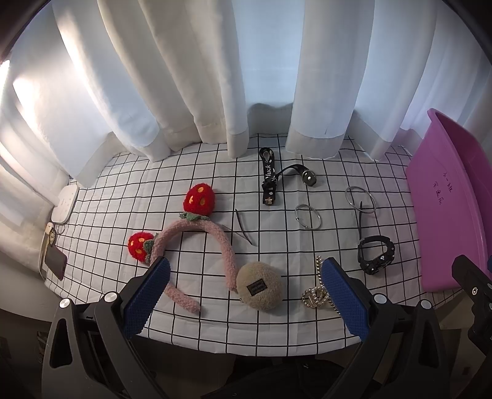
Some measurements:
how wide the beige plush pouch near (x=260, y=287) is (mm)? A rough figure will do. 62 millimetres.
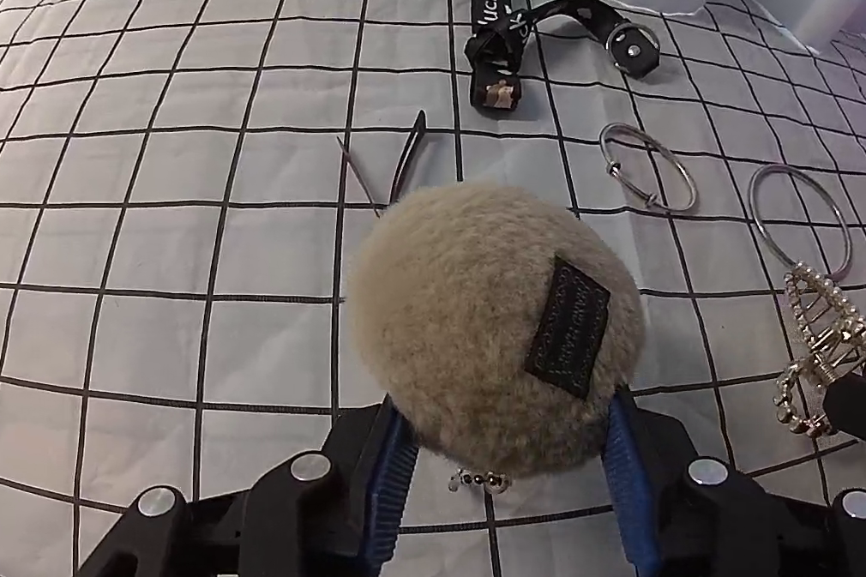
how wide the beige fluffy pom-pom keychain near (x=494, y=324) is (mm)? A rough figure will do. 57 millimetres.
